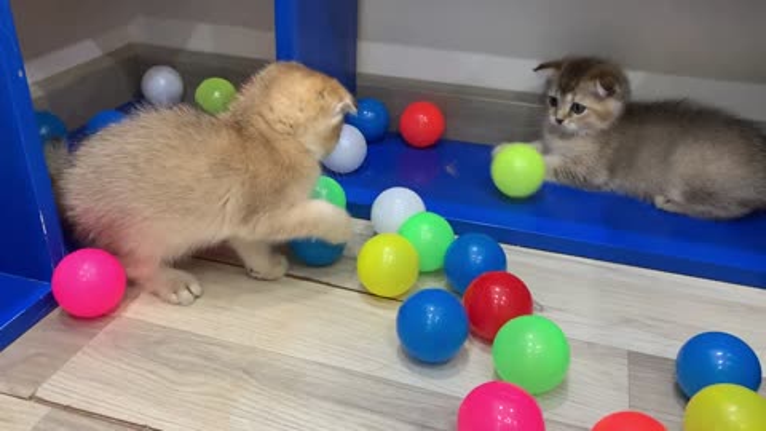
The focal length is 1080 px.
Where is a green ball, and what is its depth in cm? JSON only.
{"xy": [532, 353], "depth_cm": 82.5}
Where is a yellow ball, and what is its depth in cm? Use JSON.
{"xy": [388, 265], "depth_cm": 93.1}
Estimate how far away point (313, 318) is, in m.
0.940
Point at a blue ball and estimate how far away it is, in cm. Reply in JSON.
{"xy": [717, 363], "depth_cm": 83.0}
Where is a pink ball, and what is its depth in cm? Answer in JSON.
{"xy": [88, 283], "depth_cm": 89.9}
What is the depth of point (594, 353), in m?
0.908
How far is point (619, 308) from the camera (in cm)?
96.7
